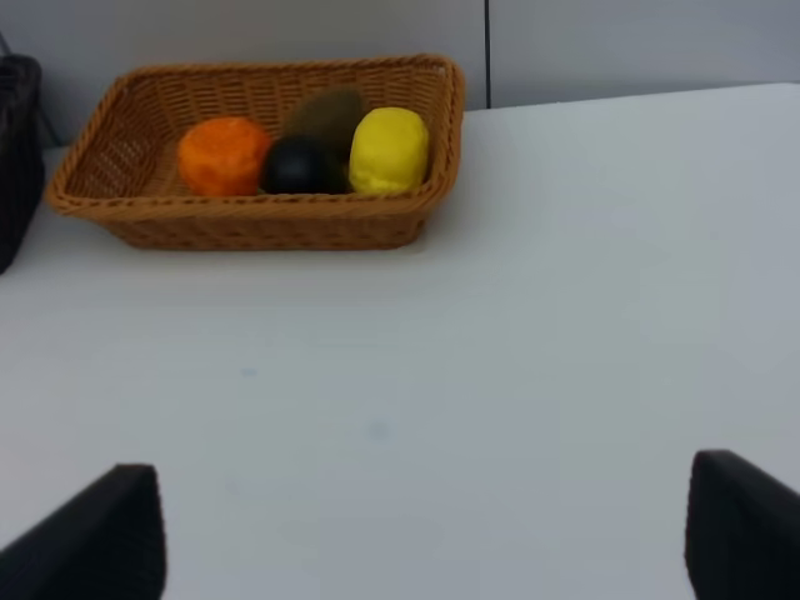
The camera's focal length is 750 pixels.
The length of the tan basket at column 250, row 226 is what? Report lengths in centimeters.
Probably 29.2 centimeters.

